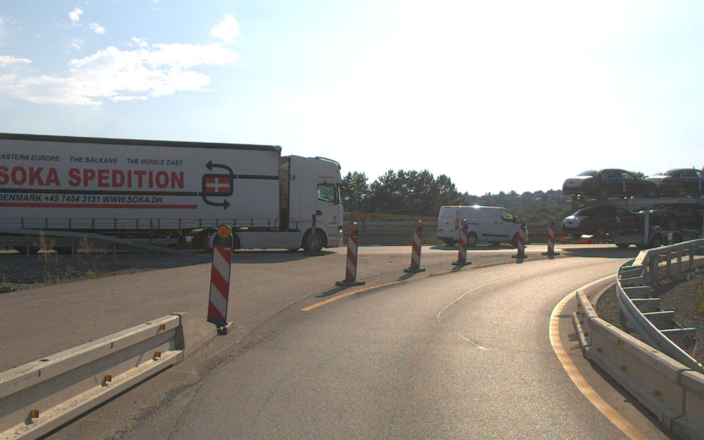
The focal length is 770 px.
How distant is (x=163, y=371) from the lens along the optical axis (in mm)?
7895

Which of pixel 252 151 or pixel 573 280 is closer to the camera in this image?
pixel 573 280

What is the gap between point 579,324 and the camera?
12.6 meters

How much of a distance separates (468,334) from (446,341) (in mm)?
889

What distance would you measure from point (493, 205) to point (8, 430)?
36.3 metres

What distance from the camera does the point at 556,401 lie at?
290 inches

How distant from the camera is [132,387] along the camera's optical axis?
6971 millimetres

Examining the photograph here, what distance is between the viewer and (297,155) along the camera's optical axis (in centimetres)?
3113

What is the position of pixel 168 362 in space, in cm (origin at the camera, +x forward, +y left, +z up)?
(798, 192, -142)

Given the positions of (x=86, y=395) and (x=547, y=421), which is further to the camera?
(x=547, y=421)

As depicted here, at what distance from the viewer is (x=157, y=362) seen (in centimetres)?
784

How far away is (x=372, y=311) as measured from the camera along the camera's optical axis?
14184 millimetres

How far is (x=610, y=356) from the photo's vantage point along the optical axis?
9.44 meters

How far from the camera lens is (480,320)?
13.6 metres

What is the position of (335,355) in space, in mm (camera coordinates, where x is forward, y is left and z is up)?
(9394, 201, -1569)

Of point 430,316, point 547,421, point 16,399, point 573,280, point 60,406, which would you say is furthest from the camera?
point 573,280

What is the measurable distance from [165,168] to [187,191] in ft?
3.71

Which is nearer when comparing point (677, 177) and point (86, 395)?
point (86, 395)

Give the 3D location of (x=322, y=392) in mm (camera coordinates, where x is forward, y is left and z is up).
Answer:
(7486, 286, -1599)

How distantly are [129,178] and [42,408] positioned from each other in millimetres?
23404

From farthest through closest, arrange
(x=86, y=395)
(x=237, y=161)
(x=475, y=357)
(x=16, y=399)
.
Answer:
1. (x=237, y=161)
2. (x=475, y=357)
3. (x=86, y=395)
4. (x=16, y=399)

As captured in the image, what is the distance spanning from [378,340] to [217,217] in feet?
64.1

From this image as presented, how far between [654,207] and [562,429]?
3703cm
